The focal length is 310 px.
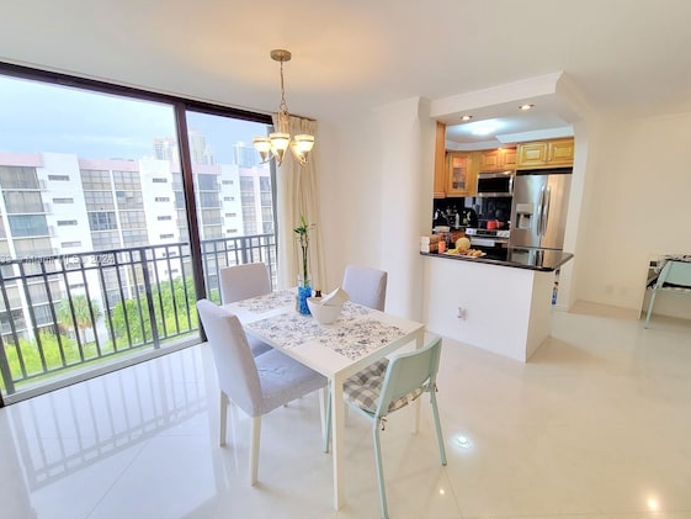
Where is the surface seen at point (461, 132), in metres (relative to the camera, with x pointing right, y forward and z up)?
(1.58, 4.22, 1.73)

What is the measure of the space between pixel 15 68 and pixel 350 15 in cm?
229

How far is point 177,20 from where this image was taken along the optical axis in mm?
1586

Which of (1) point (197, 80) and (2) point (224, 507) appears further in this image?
(1) point (197, 80)

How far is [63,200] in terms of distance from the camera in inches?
95.4

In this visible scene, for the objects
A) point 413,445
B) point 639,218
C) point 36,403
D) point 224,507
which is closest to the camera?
point 224,507

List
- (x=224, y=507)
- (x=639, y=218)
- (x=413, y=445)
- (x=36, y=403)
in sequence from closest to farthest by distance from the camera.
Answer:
1. (x=224, y=507)
2. (x=413, y=445)
3. (x=36, y=403)
4. (x=639, y=218)

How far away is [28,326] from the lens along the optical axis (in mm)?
2512

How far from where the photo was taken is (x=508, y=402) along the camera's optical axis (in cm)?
220

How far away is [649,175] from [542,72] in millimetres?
2614

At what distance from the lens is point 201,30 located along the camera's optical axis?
168cm

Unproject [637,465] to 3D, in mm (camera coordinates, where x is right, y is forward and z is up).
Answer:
(1588, 1665, -1117)

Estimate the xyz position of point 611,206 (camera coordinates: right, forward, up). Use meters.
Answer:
(3.36, 3.88, 0.67)

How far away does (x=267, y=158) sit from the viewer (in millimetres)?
2001

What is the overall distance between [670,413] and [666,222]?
262 centimetres

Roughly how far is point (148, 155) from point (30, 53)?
907 mm

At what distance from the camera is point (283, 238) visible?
346 centimetres

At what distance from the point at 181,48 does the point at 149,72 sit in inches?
21.2

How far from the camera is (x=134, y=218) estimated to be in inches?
112

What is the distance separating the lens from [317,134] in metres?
3.69

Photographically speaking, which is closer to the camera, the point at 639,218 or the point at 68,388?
the point at 68,388

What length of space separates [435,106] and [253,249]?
8.15ft

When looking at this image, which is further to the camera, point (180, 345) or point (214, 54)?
point (180, 345)
